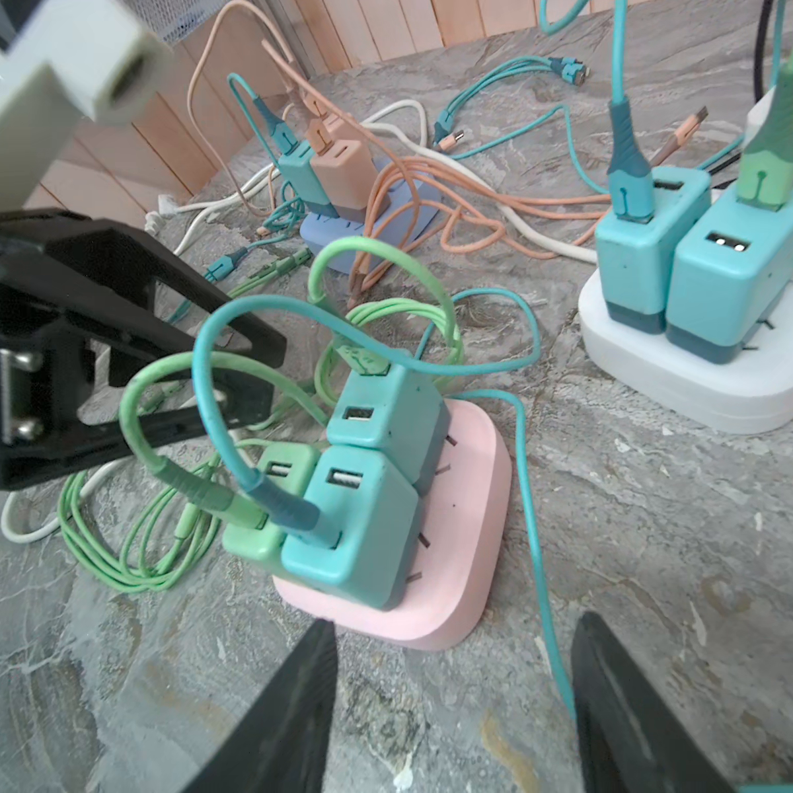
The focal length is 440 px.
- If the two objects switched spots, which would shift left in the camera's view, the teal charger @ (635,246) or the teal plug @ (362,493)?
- The teal charger
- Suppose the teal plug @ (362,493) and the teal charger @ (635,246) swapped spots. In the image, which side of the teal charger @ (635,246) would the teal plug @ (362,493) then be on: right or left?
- Right
